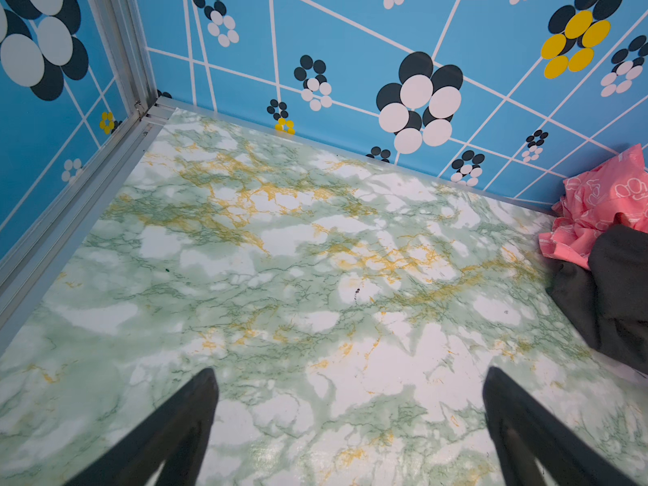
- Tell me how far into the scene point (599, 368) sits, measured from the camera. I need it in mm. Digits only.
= 393
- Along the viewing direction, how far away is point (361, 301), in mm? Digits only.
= 362
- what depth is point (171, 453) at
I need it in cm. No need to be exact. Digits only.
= 9
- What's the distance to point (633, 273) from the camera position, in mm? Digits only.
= 388
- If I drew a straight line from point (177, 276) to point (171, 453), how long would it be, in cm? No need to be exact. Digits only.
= 27
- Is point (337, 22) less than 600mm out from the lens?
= yes
